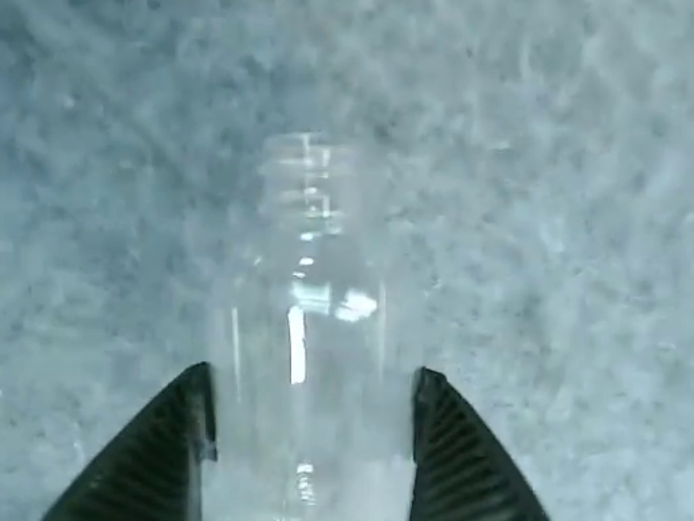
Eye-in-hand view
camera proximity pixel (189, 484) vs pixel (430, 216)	pixel (189, 484)
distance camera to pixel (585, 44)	5.4 inches
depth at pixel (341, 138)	5.4 inches
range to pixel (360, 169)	5.4 inches
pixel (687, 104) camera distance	5.6 inches
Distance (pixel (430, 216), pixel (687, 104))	2.5 inches
